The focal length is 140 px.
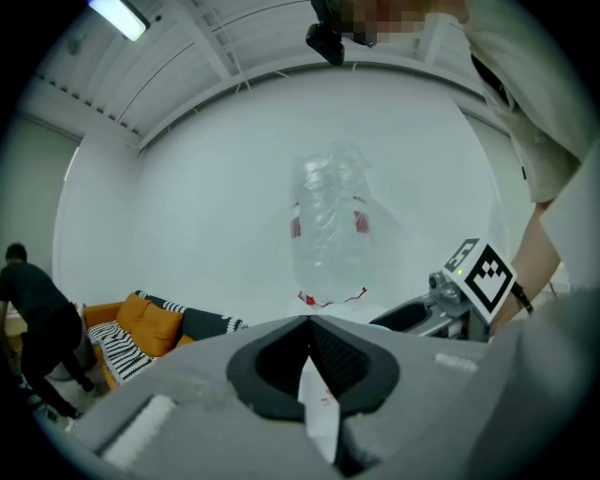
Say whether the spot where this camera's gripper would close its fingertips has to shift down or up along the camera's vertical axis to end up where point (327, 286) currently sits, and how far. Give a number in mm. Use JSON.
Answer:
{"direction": "down", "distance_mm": 61}

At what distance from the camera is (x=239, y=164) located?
2.685 feet

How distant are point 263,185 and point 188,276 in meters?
0.790

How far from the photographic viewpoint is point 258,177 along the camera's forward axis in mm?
775

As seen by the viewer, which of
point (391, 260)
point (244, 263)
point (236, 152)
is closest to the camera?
point (391, 260)

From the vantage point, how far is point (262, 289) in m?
0.686

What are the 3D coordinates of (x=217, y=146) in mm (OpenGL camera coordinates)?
(-671, 753, -892)

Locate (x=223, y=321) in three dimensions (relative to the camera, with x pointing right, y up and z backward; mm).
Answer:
(-429, -434, -656)

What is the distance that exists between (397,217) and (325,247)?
504mm

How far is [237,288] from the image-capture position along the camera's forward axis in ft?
2.348

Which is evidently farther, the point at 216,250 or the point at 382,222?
the point at 216,250

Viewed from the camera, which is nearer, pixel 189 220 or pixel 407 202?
pixel 407 202

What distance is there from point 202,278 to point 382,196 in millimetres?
1141

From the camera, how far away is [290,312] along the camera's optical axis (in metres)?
0.652

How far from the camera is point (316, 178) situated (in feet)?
1.184

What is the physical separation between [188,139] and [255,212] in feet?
4.156

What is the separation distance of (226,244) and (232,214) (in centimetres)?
18.1

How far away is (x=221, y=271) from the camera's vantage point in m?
0.750

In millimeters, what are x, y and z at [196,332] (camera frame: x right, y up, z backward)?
(-622, -535, -633)

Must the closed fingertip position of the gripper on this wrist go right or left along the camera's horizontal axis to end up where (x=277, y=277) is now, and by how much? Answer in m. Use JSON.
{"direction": "left", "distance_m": 0.126}

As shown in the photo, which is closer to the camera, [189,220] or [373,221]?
[373,221]

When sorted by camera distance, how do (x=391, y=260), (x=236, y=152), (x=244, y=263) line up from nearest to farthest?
1. (x=391, y=260)
2. (x=244, y=263)
3. (x=236, y=152)

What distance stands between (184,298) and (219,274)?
416mm

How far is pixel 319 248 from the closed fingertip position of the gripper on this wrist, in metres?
0.245

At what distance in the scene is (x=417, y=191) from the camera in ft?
1.969

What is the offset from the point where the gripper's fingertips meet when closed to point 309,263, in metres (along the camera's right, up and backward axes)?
(0.012, -0.003, -0.250)

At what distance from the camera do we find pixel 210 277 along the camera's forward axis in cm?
76.2
